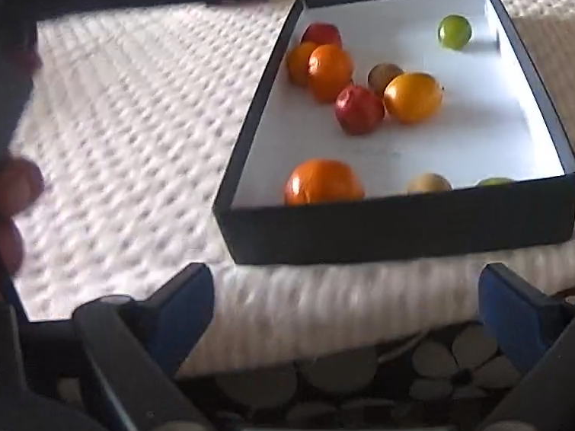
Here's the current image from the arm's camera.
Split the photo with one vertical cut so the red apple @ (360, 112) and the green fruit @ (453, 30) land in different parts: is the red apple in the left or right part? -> Left.
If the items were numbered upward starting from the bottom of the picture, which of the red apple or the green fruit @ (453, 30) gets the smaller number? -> The red apple.
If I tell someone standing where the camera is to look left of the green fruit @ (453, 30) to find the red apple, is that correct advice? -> Yes.
